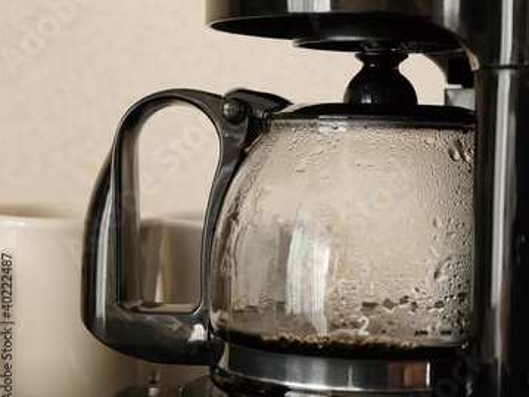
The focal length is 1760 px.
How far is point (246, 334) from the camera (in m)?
0.668
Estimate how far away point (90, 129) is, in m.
0.954
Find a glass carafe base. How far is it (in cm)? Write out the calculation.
Location: (338, 381)
Edges: (211, 375), (464, 387)
Size in pixels = sqrt((464 - 211)^2 + (387 - 375)^2) = 253 px
Physical size ≈ 9.3 cm
Depth = focal length * physical size / size in pixels = 1760 * 9.3 / 253 = 64.7 cm
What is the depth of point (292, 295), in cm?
65.9
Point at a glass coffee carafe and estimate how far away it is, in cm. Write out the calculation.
Location: (305, 244)
Edges: (87, 297), (470, 205)
Size in pixels = sqrt((470 - 87)^2 + (297 - 205)^2) = 394 px
Physical size ≈ 14.9 cm
Depth = focal length * physical size / size in pixels = 1760 * 14.9 / 394 = 66.6 cm
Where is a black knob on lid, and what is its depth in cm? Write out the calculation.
Location: (380, 77)
Edges: (375, 43), (385, 102)
Size in pixels = sqrt((385 - 375)^2 + (102 - 43)^2) = 60 px
Physical size ≈ 2.3 cm
Depth = focal length * physical size / size in pixels = 1760 * 2.3 / 60 = 67.5 cm
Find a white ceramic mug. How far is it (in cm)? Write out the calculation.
Location: (171, 279)
Edges: (168, 384), (173, 214)
Size in pixels = sqrt((173 - 168)^2 + (384 - 214)^2) = 170 px
Physical size ≈ 7.9 cm
Depth = focal length * physical size / size in pixels = 1760 * 7.9 / 170 = 81.8 cm
